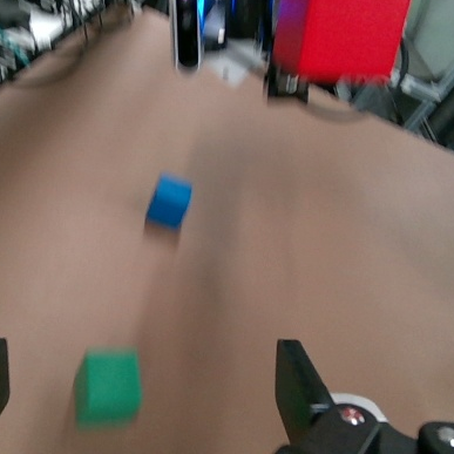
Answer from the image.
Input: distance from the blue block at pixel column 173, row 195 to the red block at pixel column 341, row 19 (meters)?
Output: ~0.418 meters
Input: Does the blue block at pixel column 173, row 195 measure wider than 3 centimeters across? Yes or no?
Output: Yes
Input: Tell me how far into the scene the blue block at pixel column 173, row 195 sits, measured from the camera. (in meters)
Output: ~0.625 meters
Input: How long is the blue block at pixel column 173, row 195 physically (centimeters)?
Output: ~7.0 centimeters
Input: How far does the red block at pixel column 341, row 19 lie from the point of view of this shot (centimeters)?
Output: ~22.9 centimeters
